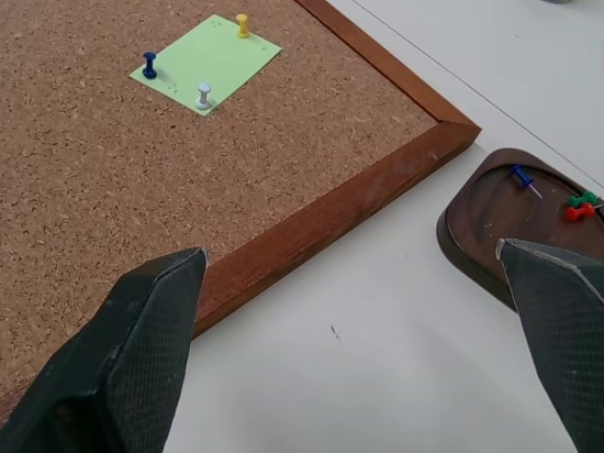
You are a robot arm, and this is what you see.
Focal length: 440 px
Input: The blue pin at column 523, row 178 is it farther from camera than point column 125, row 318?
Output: Yes.
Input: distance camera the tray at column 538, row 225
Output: The depth is 21.7 centimeters.
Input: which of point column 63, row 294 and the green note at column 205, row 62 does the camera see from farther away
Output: The green note at column 205, row 62 is more distant.
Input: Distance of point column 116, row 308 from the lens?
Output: Estimated at 7.0 centimeters.
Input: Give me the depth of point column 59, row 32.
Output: Close to 23.7 centimeters.
